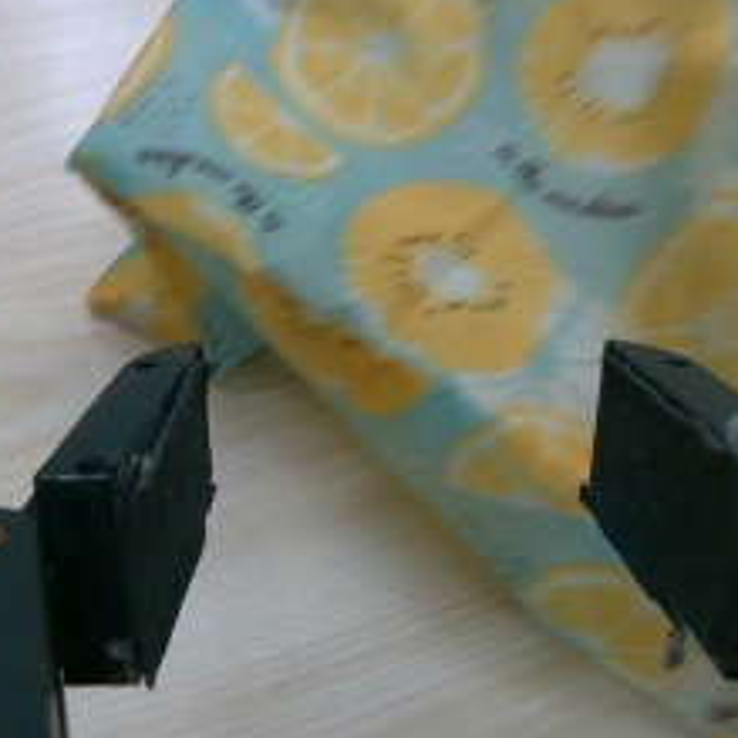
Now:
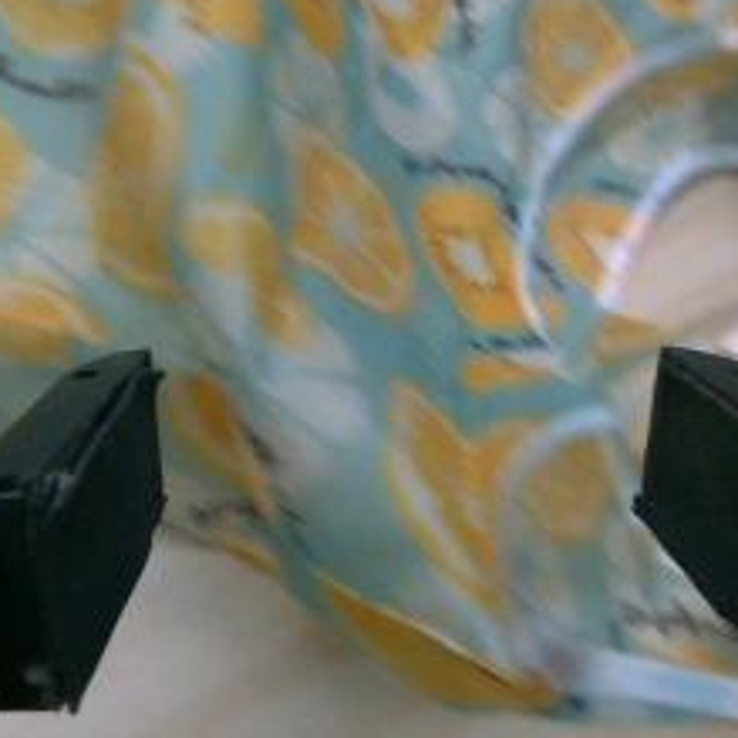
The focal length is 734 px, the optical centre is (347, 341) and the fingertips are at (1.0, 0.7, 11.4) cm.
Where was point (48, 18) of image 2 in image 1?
[593, 127]
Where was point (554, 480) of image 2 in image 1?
out of view
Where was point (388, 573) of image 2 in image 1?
out of view
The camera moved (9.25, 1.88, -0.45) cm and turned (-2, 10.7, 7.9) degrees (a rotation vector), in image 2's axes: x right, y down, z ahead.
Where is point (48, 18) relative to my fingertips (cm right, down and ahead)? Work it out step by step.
In image 1: (593, 127)
Lens distortion: small
With the camera's turn undone = (593, 127) rotated by (2, -10.7, -7.9) degrees = (418, 86)
Disparity in x = 418 - 48 = 370 px
Pixels from centre = 418 - 347 = 71 px
Depth = (focal length × move right - pixels from centre × move ahead) / disparity = (734 × 9.25 - 71 × (-0.45)) / 370 = (6789.5 - (-31.95)) / 370 = 6821.45 / 370 = 18.4 cm
Right of the camera = (x - centre x) × depth / focal length = (48 - 347) × 18.4 / 734 = -7.5 cm
Down from the camera = (y - centre y) × depth / focal length = (18 - 341) × 18.4 / 734 = -8.1 cm
Offset = (right, down, depth) - fingertips = (-7.5, -8.1, 18.4) - (1.0, 0.7, 11.4) = (-8.5, -8.8, 7.0) cm
If I closed now, would that point be between the fingertips? no
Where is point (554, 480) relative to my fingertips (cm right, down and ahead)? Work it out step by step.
In image 1: out of view, so can't triangulate
Depth by eye ≈ 18.0 cm
Right of the camera = (x - centre x) × depth / focal length = (554 - 347) × 18.0 / 734 = 5.1 cm
Down from the camera = (y - centre y) × depth / focal length = (480 - 341) × 18.0 / 734 = 3.4 cm
Offset = (right, down, depth) - fingertips = (5.1, 3.4, 18.0) - (1.0, 0.7, 11.4) = (4.1, 2.7, 6.6) cm
If I closed now, would that point be between the fingertips? no
